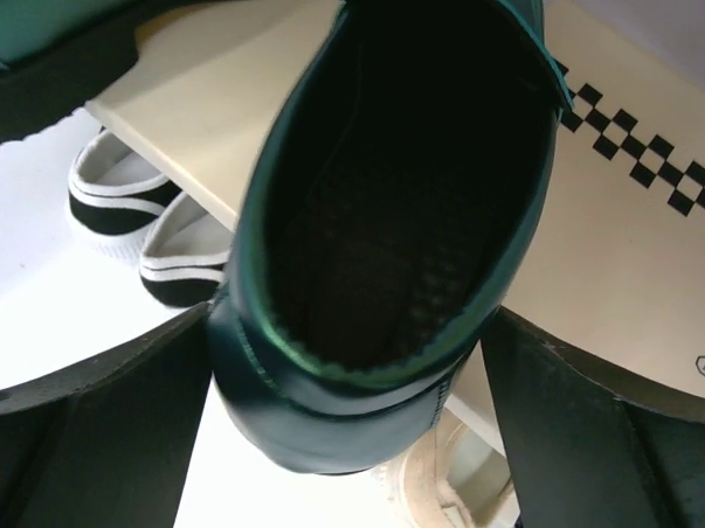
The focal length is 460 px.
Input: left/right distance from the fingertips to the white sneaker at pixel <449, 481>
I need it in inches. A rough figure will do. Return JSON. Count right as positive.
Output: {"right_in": 2}
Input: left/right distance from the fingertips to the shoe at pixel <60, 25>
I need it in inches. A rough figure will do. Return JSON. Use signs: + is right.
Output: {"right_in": -4}
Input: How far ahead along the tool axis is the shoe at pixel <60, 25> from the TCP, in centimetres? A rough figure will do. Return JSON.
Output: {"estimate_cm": 10}
